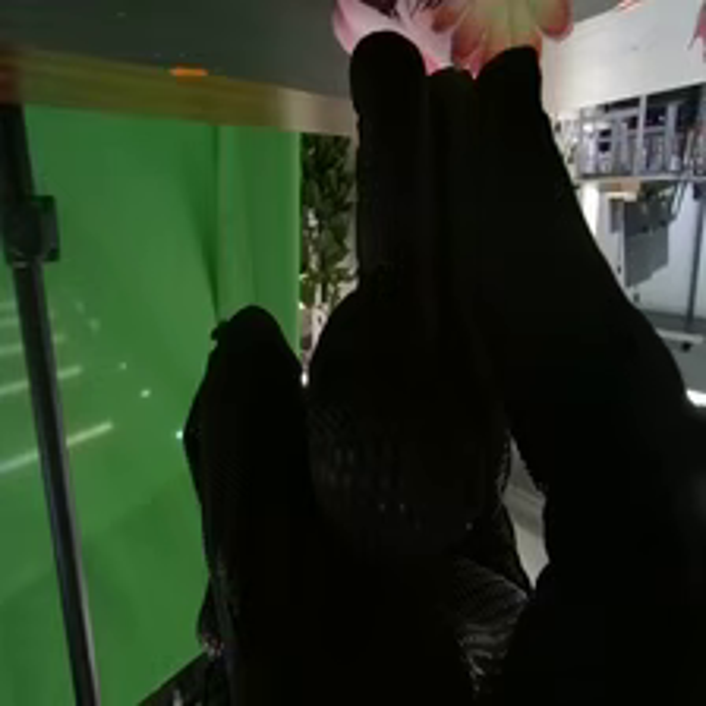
Input: Looking at this photo, what's the depth of the point at 39,666?
(A) 95.1 centimetres
(B) 60.6 centimetres
(C) 149.3 centimetres
Output: A
Input: please estimate depth for the point at 130,578
(A) 177.2 centimetres
(B) 113.2 centimetres
(C) 277.3 centimetres
Output: B
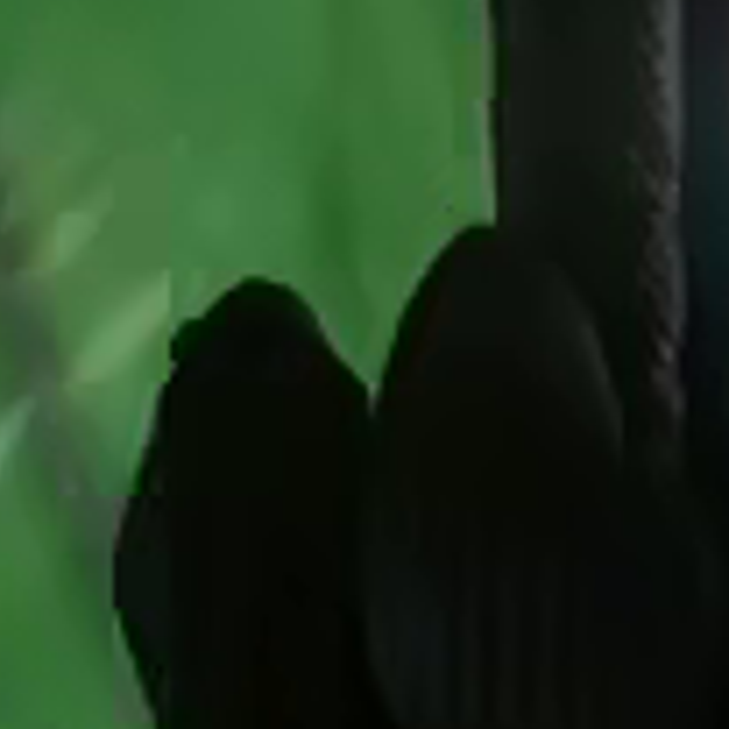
Input: Looking at this photo, what's the depth of the point at 251,60?
(A) 79.6 centimetres
(B) 127.0 centimetres
Output: B
Input: please estimate depth for the point at 414,251
(A) 527.7 centimetres
(B) 145.2 centimetres
(C) 276.8 centimetres
Output: B
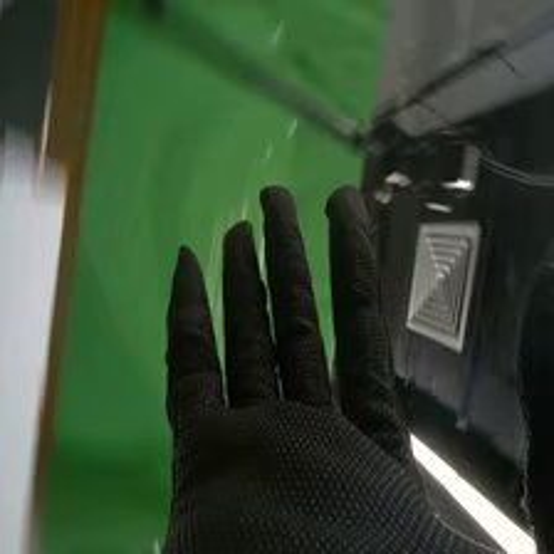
Input: Looking at this photo, what's the depth of the point at 105,97?
(A) 195.2 centimetres
(B) 339.2 centimetres
(C) 112.4 centimetres
Output: C
Input: please estimate depth for the point at 196,95
(A) 123.5 centimetres
(B) 31.2 centimetres
(C) 62.1 centimetres
Output: A
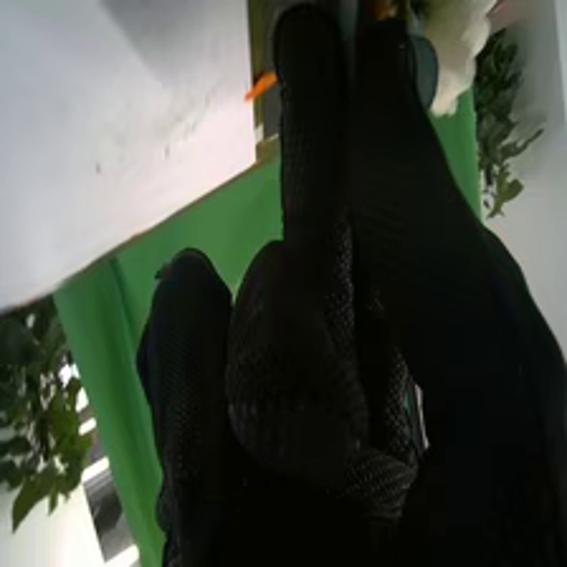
Input: Looking at this photo, what's the depth of the point at 62,158?
(A) 26.2 centimetres
(B) 7.3 centimetres
(C) 49.7 centimetres
(D) 13.8 centimetres
Output: D
Input: please estimate depth for the point at 206,231
(A) 56.6 centimetres
(B) 117.7 centimetres
Output: B
